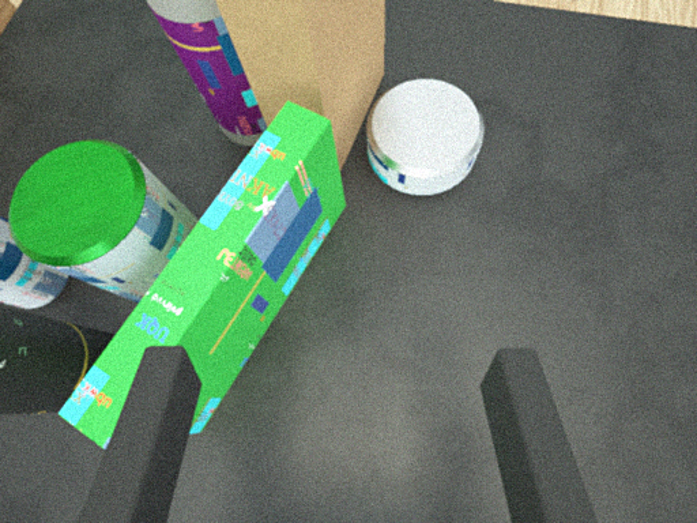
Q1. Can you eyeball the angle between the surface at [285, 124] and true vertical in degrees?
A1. 90

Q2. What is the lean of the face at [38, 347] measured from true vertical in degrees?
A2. 0

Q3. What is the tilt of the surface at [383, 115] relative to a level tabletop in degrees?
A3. 0

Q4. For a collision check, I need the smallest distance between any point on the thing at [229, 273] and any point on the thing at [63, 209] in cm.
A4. 2.9

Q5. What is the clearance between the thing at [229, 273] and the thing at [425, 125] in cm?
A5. 3.4

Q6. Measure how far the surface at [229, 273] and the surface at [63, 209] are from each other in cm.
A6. 9.4

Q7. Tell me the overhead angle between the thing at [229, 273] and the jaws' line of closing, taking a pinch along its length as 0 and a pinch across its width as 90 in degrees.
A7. 60

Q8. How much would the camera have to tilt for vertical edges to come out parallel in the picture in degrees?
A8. 71

